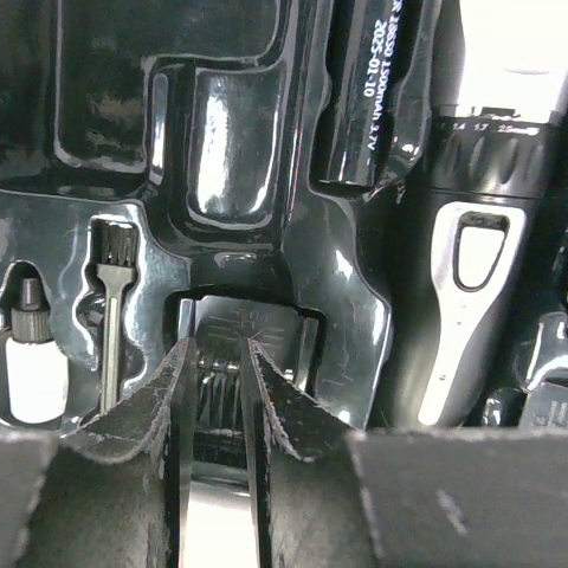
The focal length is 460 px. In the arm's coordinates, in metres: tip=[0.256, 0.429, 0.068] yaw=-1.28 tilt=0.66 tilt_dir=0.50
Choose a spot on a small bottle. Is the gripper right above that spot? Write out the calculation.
Small bottle: pixel (36, 363)
Where the gripper would land: (221, 343)
Gap right in the picture ~ -0.065 m
Gap up in the picture ~ -0.009 m
Picture right, in the arm's axes = (cos(yaw), sin(yaw)) = (cos(-1.28), sin(-1.28)) = (0.287, -0.958)
Picture up, in the arm's axes = (-sin(yaw), cos(yaw)) = (0.958, 0.287)
Move = gap right * picture right + gap up * picture up = -0.065 * (0.287, -0.958) + (-0.009) * (0.958, 0.287) = (-0.027, 0.060) m
Goal = tip + move = (0.256, 0.429) + (-0.027, 0.060) = (0.229, 0.489) m
Distance to move = sqrt((-0.027)**2 + 0.060**2) = 0.066 m
Lined up (within 0.02 m)? 0.066 >= 0.02, so no
